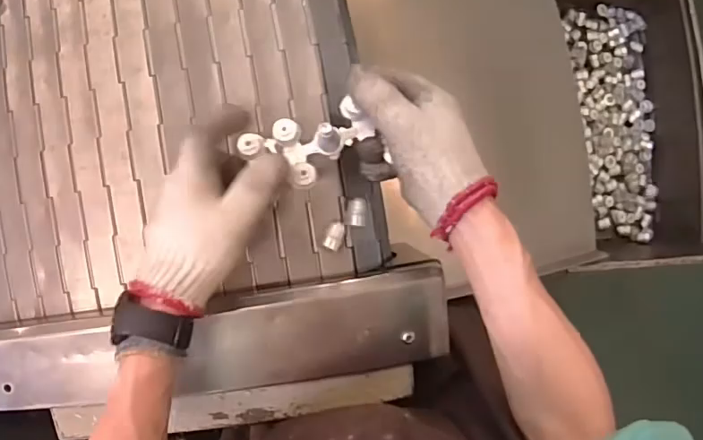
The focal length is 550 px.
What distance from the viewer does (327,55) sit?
50.9 centimetres

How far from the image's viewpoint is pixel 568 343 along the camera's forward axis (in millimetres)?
383

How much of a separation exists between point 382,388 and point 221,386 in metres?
0.160

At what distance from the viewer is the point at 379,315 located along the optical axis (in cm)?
50.2

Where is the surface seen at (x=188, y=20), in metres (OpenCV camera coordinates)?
(-0.153, -0.197, 0.496)

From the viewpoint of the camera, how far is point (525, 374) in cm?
39.3

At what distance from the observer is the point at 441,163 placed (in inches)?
16.14

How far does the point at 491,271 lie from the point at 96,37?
0.427 m

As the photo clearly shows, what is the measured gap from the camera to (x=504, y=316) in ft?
1.334

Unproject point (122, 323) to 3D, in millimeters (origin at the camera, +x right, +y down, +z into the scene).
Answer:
(-172, 79, 386)

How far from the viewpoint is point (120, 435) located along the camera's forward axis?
0.348 meters

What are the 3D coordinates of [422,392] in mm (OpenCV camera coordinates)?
(77, 173, 538)

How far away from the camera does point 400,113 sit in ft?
1.382

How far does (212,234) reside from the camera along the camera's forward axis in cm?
39.4

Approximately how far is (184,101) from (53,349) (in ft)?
0.911

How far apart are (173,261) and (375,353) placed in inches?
8.50
